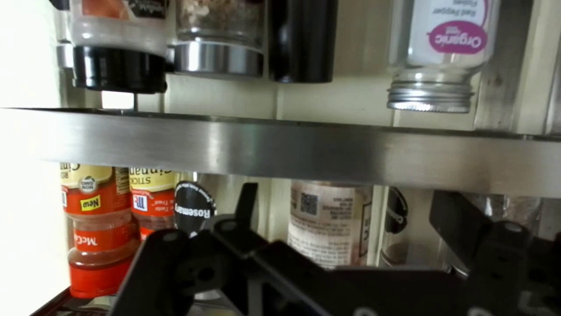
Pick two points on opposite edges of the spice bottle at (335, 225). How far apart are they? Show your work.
Physical size ≈ 4.2 cm
Edges: (288, 221), (369, 228)
Size in pixels = √((369 − 288)² + (228 − 221)²) = 81 px
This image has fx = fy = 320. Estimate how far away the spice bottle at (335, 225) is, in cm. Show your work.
Distance = focal length × physical size / size in pixels = 320 × 4.2 / 81 = 16.6 cm
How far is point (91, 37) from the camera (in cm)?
14.9
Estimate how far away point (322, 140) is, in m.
0.145
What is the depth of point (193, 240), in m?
0.113
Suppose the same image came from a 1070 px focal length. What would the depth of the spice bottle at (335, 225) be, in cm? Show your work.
Distance = focal length × physical size / size in pixels = 1070 × 4.2 / 81 = 55.5 cm
